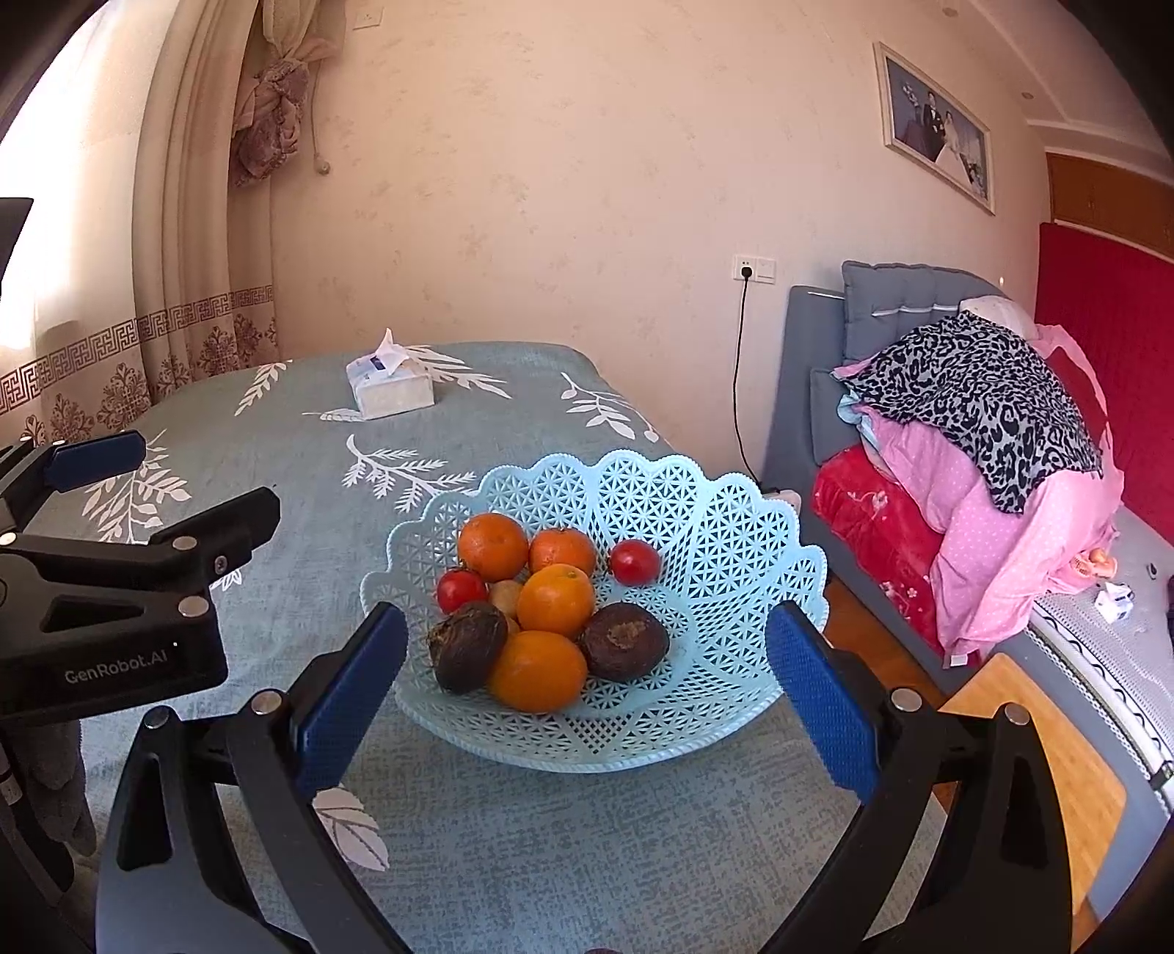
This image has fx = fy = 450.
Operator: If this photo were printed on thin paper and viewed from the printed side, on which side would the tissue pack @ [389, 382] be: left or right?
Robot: left
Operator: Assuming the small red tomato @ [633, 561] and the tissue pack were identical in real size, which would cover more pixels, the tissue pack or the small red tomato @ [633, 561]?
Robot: the small red tomato
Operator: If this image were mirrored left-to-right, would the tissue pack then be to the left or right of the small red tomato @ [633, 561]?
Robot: right
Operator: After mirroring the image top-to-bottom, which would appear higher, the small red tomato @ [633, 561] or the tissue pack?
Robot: the small red tomato
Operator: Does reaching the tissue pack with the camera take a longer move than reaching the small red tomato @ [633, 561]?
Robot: yes
